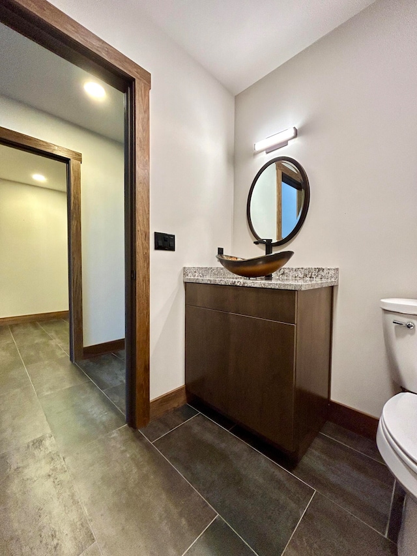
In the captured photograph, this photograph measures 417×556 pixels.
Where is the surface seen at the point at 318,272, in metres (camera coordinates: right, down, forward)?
(0.73, -0.03, 1.43)

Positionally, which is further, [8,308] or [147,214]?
[8,308]

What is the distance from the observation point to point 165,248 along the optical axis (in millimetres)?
1412

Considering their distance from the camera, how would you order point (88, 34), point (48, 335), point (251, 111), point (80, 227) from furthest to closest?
point (48, 335) → point (80, 227) → point (251, 111) → point (88, 34)

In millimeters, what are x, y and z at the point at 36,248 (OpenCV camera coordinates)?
(-3153, -538, 3988)

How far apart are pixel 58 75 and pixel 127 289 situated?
170cm

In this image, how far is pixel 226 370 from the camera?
126 centimetres

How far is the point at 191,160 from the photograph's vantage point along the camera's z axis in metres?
1.58

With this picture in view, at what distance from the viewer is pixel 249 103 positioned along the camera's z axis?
5.98ft

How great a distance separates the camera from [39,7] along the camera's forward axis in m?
0.93

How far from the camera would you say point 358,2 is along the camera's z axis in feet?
4.02

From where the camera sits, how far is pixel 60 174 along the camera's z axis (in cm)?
338

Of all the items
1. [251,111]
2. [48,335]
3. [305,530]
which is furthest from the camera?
[48,335]

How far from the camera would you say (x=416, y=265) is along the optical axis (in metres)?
1.11

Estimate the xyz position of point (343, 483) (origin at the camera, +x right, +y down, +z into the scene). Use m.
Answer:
(0.60, 0.92, 0.97)

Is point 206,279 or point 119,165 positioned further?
point 119,165

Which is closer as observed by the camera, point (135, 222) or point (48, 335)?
point (135, 222)

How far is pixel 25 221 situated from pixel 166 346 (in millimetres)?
4053

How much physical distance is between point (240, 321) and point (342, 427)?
0.96 m

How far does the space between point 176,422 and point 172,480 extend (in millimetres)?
384

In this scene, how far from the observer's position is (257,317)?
111 cm

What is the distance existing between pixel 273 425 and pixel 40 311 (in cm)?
457

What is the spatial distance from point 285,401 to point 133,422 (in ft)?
2.92
